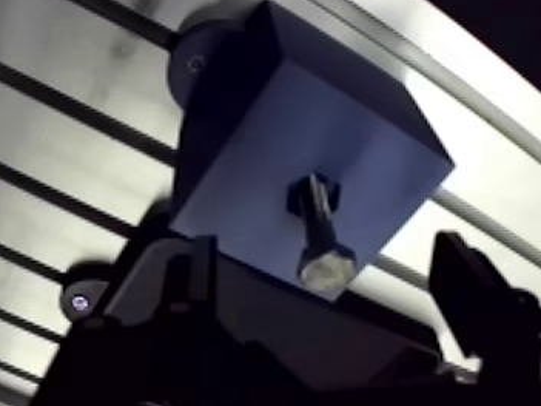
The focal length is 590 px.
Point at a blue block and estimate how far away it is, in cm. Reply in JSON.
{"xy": [296, 111], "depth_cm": 18.6}
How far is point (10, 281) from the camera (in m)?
0.320
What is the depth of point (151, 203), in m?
0.290
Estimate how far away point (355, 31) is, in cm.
24.1
